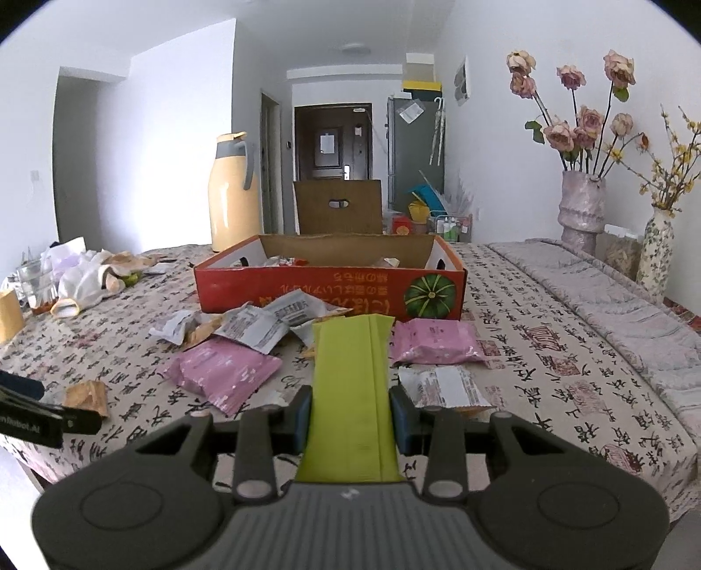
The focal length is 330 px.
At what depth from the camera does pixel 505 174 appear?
4.739ft

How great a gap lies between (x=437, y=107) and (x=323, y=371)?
341.6cm

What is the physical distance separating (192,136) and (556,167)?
3020 mm

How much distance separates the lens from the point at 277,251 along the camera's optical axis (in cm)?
58.7

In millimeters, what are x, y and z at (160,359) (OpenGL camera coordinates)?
(-206, -46, -308)

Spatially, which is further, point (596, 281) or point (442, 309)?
point (596, 281)

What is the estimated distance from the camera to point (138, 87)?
2252 millimetres

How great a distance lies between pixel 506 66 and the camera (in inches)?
45.23

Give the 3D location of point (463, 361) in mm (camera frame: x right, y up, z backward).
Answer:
(108, -42, -300)

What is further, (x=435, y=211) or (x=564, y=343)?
(x=435, y=211)

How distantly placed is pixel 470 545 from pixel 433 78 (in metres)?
4.253

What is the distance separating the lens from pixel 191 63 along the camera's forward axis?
218.0 centimetres

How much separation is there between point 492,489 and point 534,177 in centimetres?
144.1

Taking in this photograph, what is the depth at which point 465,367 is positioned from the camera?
0.969 ft

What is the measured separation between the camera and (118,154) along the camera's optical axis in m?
2.563

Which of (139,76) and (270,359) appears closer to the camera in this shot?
(270,359)

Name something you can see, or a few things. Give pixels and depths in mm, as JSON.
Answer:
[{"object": "green pack", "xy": [352, 386], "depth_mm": 135}, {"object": "box", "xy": [328, 285], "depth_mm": 364}]

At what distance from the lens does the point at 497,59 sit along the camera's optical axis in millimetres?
1234
